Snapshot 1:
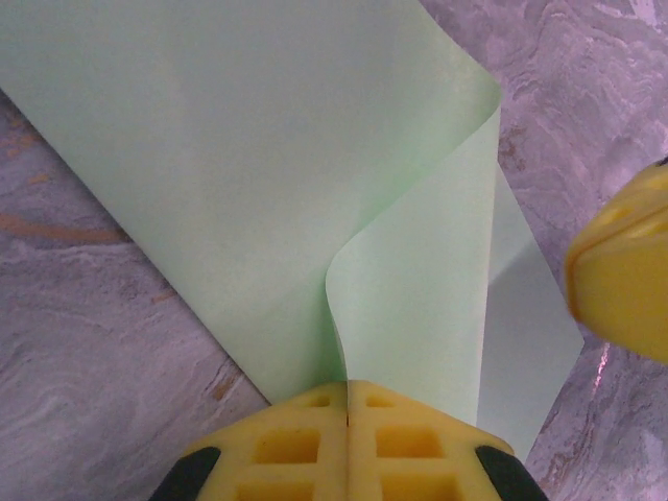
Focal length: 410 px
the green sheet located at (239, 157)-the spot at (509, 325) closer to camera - The green sheet located at (239, 157).
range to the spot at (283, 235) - 88 mm.
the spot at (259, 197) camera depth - 86 mm.
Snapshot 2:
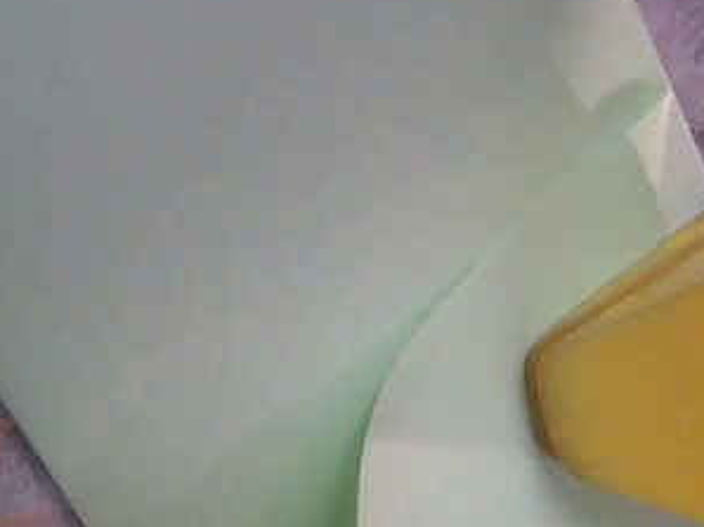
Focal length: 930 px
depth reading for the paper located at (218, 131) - 91 mm.
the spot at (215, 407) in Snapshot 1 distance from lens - 80 mm.
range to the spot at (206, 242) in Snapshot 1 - 80 mm.
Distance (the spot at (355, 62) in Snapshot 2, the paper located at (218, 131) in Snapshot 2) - 19 mm.
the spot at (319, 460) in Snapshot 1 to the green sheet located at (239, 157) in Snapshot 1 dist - 58 mm.
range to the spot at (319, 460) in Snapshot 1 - 60 mm.
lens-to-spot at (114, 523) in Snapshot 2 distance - 81 mm.
